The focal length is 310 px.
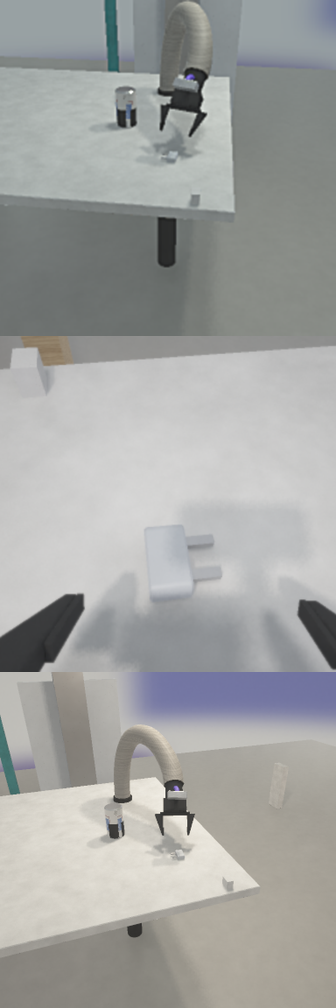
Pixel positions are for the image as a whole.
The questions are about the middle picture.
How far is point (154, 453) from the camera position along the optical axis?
0.249 m

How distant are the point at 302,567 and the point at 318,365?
9.93 inches

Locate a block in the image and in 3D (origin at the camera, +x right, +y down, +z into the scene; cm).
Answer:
(28, 372), at (-11.3, -10.7, 27.0)

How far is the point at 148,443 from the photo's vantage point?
10.05 inches

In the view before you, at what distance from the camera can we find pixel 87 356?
6.513ft

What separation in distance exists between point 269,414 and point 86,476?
0.170 metres

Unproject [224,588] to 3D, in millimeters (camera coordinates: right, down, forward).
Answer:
(34, 50, 182)

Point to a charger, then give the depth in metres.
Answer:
(174, 563), 0.174 metres

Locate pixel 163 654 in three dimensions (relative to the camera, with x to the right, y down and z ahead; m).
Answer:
(-0.002, 0.078, 0.160)

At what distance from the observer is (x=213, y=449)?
0.831 feet

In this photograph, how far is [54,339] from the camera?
1148 millimetres

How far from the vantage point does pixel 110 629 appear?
0.550 ft

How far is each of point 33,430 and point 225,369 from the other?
19.4 cm

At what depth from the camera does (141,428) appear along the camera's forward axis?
266 mm

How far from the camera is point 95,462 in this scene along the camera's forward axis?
24.1cm
